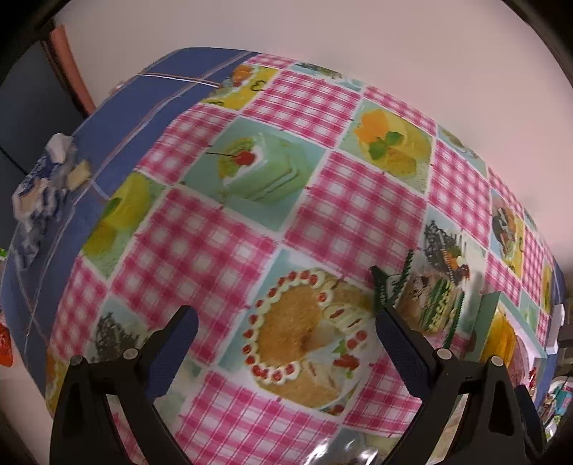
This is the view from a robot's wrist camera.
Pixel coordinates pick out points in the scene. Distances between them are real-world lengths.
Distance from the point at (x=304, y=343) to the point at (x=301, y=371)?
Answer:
0.025 metres.
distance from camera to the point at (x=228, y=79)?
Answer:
0.263 metres.
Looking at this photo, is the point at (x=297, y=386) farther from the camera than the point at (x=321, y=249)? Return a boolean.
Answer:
False
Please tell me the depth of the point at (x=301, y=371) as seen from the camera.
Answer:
0.159 metres.
